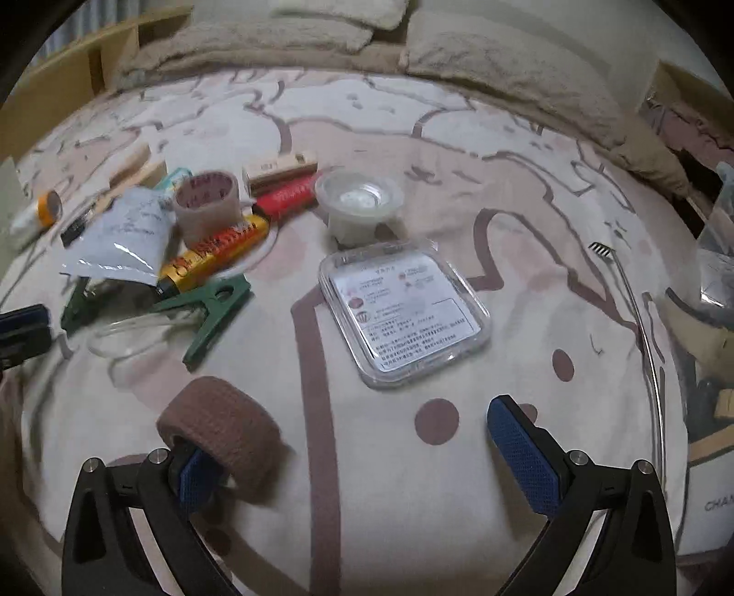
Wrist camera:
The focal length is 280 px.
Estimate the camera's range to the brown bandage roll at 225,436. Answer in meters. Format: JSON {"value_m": 0.070}
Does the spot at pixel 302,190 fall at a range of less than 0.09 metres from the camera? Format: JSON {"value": false}
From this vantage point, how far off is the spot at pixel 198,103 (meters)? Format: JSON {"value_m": 0.316}
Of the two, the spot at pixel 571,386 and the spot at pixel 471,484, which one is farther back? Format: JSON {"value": "spot at pixel 571,386"}
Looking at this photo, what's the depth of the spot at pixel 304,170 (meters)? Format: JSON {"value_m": 0.188}
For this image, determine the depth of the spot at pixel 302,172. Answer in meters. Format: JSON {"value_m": 0.188}
